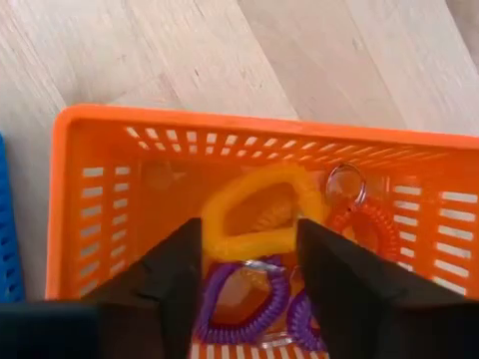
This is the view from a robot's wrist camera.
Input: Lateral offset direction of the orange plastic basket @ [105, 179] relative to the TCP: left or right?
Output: left
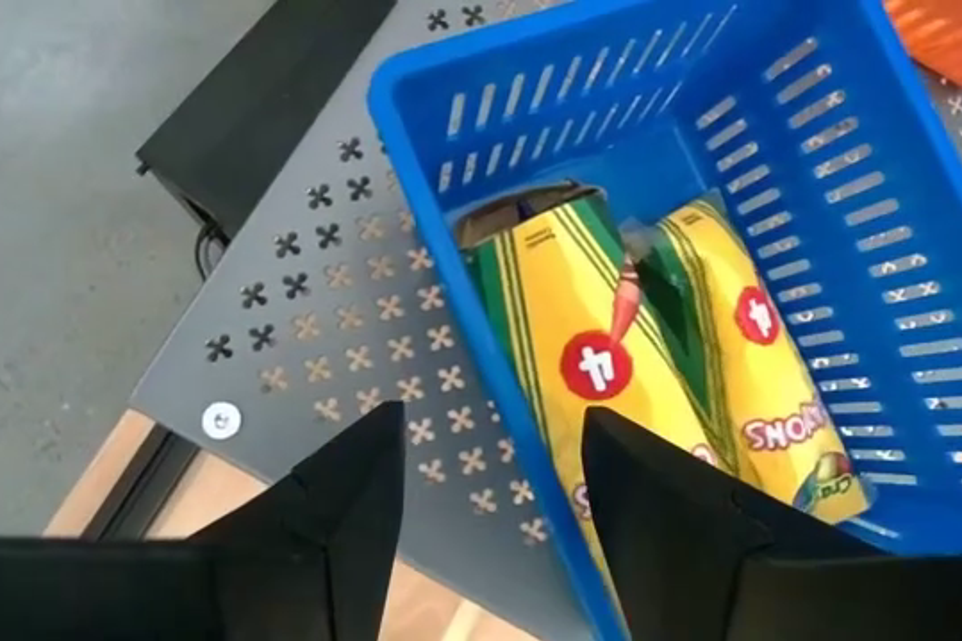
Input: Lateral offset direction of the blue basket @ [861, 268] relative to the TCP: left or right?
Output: right
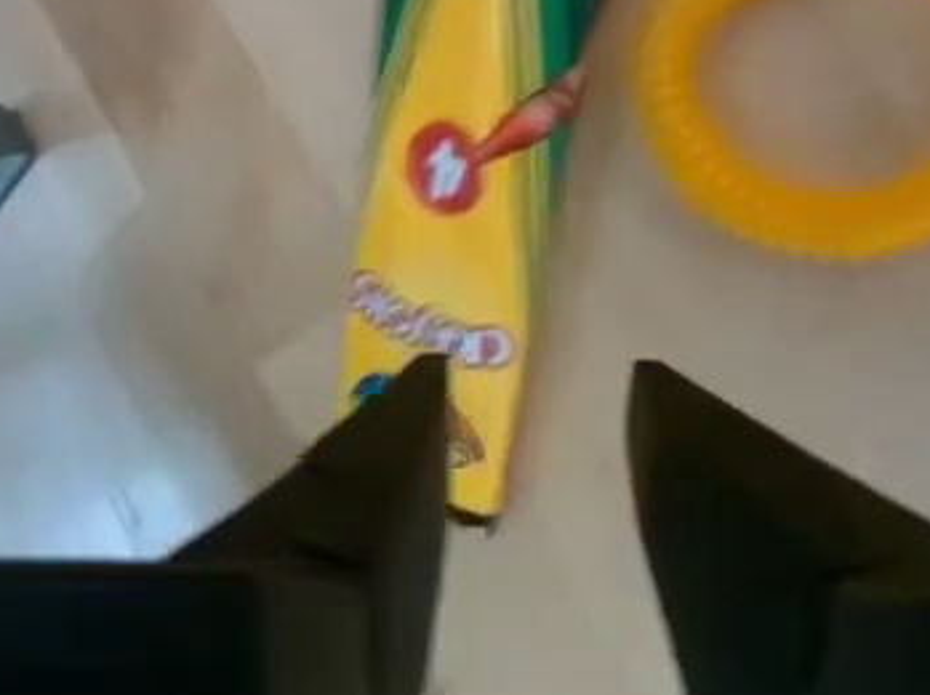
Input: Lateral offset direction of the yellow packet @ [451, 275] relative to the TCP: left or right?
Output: left
